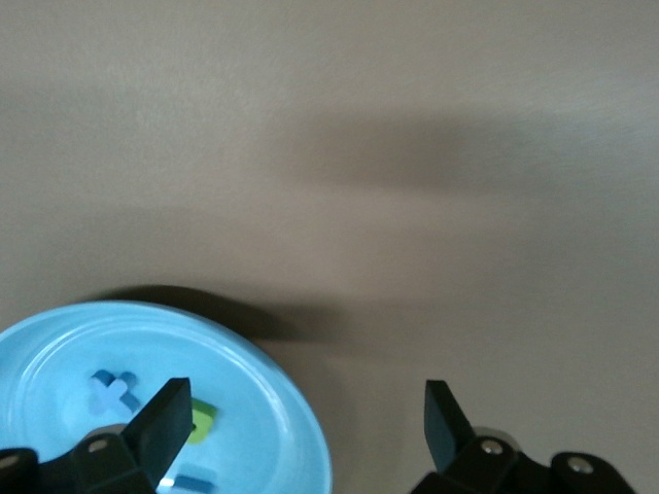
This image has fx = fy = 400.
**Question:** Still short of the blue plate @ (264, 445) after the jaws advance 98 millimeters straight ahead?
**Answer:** No.

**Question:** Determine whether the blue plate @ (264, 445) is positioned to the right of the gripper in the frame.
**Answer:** No.

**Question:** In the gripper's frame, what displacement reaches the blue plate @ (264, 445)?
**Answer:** Left by 29 millimeters, down by 55 millimeters, forward by 60 millimeters.

